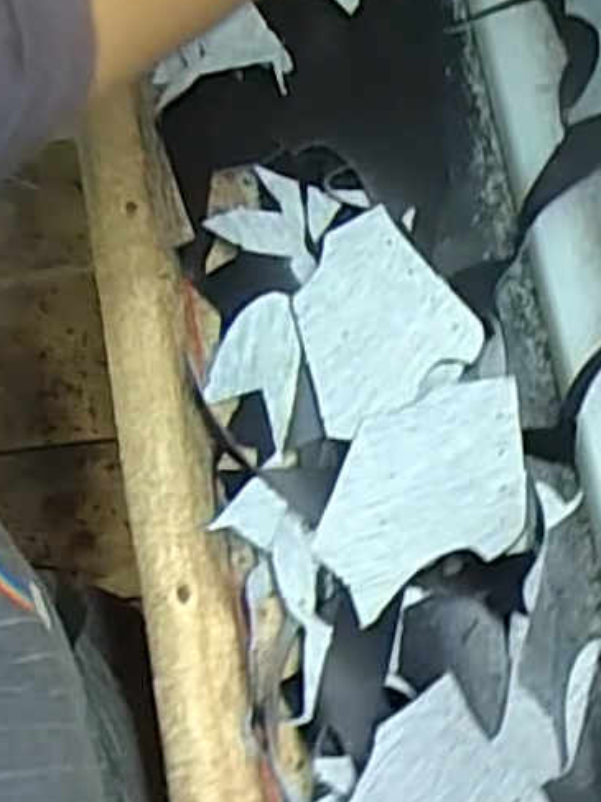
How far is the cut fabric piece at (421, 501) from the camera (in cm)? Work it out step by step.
Edges: (313, 550), (522, 439)
Real span ≈ 12.0 cm
Apparent span = √((522 - 313)² + (550 - 439)²) = 237 px
Focal length ≈ 980 px
Depth = focal length × real span / apparent span = 980 × 12.0 / 237 = 49.6 cm
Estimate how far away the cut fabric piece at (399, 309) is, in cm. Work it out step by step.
Edges: (323, 423), (482, 323)
Real span ≈ 10.1 cm
Apparent span = √((482 - 323)² + (423 - 323)²) = 188 px
Depth = focal length × real span / apparent span = 980 × 10.1 / 188 = 52.6 cm
